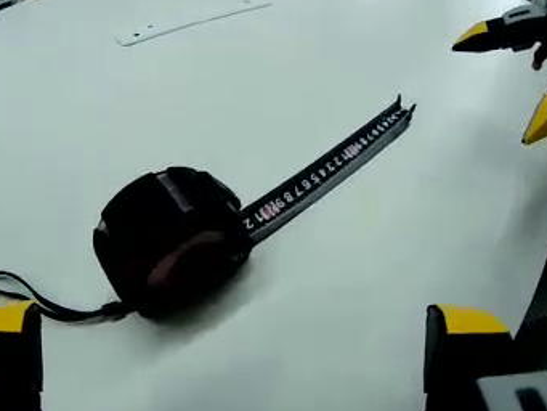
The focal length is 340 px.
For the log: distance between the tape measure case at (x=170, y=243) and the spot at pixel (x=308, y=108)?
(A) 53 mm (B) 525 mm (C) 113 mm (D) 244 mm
(D) 244 mm
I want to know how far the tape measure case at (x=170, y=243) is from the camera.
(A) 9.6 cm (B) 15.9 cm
(B) 15.9 cm
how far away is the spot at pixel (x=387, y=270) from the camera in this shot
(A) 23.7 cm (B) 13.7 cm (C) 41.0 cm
(A) 23.7 cm
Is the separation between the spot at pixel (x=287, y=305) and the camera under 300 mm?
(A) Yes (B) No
(A) Yes
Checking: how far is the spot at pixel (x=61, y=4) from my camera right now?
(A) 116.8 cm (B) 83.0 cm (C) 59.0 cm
(C) 59.0 cm
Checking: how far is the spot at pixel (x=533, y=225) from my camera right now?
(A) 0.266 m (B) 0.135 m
(A) 0.266 m
